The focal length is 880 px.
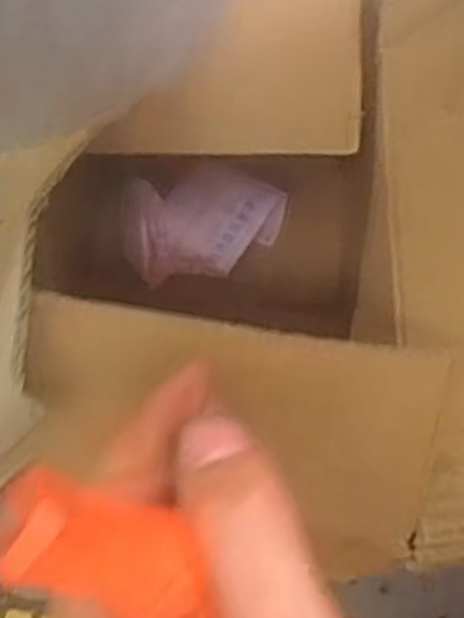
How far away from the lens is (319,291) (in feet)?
1.876

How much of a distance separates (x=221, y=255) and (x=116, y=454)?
303 mm

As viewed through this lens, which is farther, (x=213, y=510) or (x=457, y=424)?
(x=457, y=424)

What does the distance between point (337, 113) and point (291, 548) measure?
27.4cm

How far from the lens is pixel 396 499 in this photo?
35.1 cm

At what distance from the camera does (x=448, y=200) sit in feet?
1.169

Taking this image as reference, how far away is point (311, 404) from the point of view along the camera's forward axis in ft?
1.069

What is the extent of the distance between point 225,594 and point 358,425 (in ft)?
0.461

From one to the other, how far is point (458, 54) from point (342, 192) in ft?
0.661

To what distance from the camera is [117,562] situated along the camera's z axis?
0.199 m

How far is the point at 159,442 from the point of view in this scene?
0.847 ft

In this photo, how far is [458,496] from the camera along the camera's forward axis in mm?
336

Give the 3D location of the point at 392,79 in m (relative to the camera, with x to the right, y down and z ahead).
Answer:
(0.076, -0.109, 0.413)

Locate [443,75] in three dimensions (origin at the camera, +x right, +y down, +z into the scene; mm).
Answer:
(91, -102, 380)

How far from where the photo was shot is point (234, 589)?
19.8 cm

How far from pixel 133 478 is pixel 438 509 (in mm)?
146

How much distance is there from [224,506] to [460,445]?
0.511ft

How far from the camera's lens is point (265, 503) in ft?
0.689

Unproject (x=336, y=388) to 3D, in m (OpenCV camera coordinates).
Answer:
(0.037, 0.027, 0.318)
